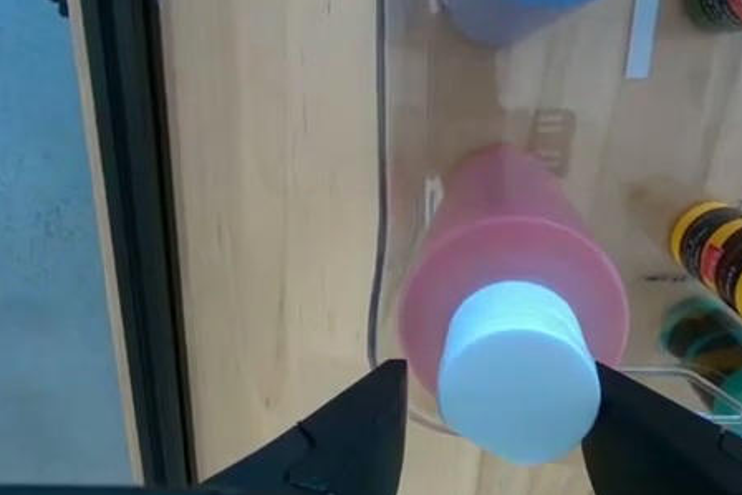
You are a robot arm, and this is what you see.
The lateral offset of the small green bottle located at (731, 17) from the gripper fingertips is 92 millimetres to the right.
The lateral and vertical move bringing the gripper in line with the pink paint bottle located at (514, 300) is 3 millimetres to the right and 21 millimetres up.
In the pointing direction, the distance still to close between the jaws and the small green bottle located at (731, 17) is 113 millimetres.
